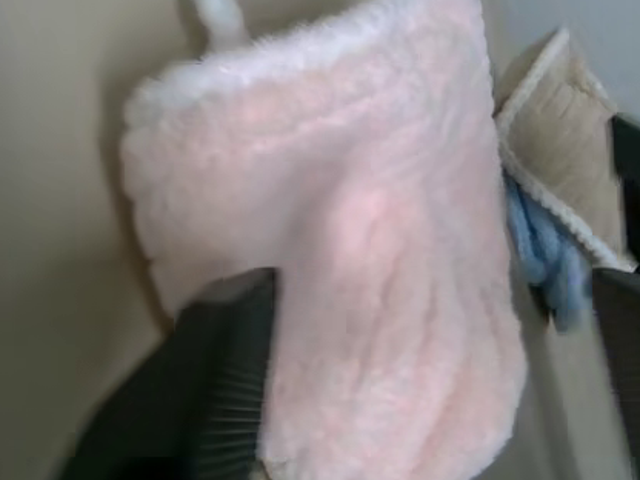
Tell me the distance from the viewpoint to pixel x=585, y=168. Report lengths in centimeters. 36.2 centimeters
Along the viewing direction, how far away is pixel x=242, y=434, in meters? 0.080 meters
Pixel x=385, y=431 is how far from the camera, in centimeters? 14.0 centimeters
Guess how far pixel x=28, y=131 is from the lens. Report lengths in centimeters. 11.1 centimeters
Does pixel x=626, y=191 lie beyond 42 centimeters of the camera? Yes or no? no
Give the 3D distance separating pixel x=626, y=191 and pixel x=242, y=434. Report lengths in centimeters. 19.8 centimeters
